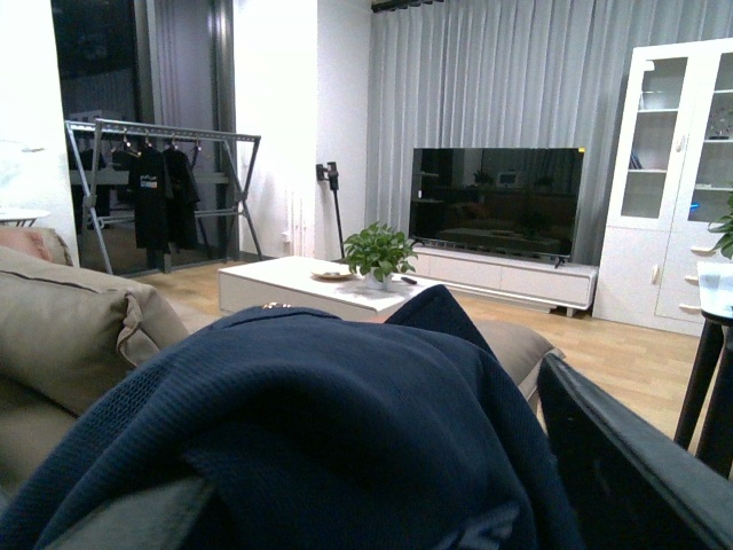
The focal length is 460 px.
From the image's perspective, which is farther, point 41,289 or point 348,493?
point 41,289

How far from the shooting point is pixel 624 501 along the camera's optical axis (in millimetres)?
73

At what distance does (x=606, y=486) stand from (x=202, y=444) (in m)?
0.067

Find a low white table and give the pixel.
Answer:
(286, 289)

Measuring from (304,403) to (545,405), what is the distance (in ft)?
0.180

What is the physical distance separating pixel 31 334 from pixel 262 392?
2.188ft

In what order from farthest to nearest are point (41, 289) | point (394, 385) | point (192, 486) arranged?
point (41, 289)
point (394, 385)
point (192, 486)

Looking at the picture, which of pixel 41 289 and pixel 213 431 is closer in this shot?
pixel 213 431

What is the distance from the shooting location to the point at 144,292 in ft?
1.846

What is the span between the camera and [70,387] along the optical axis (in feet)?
1.923

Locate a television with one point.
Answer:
(496, 201)

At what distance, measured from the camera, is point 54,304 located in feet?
1.918

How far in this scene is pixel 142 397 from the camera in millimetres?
78

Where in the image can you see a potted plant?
(378, 250)

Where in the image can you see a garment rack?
(174, 131)

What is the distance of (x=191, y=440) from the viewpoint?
0.231 ft

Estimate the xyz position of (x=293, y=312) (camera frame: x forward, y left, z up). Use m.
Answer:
(0.119, 0.019, -0.008)

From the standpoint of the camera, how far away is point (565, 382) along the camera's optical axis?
90 mm

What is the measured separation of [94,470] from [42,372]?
0.655 m

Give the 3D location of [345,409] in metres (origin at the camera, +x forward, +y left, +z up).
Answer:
(0.077, 0.003, -0.022)

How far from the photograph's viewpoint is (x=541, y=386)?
10.1 cm
